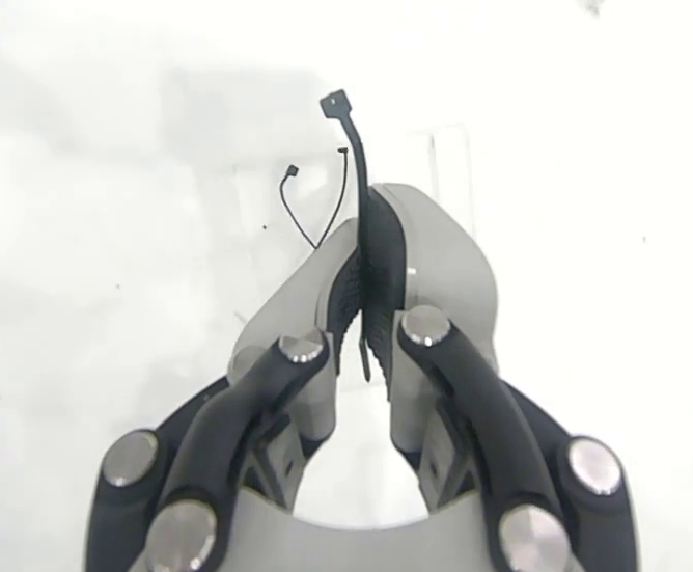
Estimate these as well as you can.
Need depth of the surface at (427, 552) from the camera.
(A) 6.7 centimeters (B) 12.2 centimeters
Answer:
A
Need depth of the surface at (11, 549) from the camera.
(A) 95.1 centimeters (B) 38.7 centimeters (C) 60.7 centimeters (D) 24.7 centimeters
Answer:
D
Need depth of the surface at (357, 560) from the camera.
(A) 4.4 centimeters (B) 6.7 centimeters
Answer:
B
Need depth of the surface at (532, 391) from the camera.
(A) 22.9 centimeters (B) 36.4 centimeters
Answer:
A
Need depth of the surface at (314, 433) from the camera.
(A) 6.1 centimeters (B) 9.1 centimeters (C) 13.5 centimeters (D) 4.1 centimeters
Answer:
B
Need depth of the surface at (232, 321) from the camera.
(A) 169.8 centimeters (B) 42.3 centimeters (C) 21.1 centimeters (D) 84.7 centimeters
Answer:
C
